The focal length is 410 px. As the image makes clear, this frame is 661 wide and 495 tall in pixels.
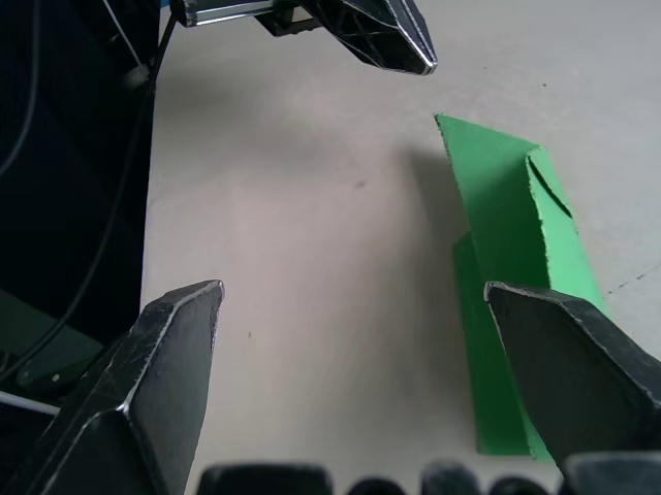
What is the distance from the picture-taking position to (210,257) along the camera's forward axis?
19.8cm

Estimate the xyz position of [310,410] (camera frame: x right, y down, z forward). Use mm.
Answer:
(-7, 59, 143)

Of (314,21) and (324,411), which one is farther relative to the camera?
(314,21)

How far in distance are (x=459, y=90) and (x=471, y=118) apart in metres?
0.026

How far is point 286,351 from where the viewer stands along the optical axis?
159 mm

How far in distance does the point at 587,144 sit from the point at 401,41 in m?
0.105

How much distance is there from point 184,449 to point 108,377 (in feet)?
0.073

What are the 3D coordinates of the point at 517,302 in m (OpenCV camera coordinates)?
(0.042, 0.013, 0.090)

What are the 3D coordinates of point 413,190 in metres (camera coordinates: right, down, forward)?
(0.040, -0.026, 0.195)

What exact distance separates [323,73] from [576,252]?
0.197 metres

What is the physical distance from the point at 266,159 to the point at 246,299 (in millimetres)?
91

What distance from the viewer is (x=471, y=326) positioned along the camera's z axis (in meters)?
0.147

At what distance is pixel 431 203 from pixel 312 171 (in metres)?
0.068

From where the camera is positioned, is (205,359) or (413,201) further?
(413,201)

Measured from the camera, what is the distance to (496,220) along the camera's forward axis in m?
0.148

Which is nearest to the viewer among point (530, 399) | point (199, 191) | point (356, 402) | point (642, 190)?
point (530, 399)

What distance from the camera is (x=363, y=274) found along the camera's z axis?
0.568ft

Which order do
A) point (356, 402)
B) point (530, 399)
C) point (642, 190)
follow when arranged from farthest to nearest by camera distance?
point (642, 190) > point (356, 402) > point (530, 399)

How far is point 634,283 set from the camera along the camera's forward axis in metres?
0.143

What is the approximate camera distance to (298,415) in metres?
0.143

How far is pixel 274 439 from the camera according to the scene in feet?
0.458

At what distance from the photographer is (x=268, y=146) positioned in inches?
9.39
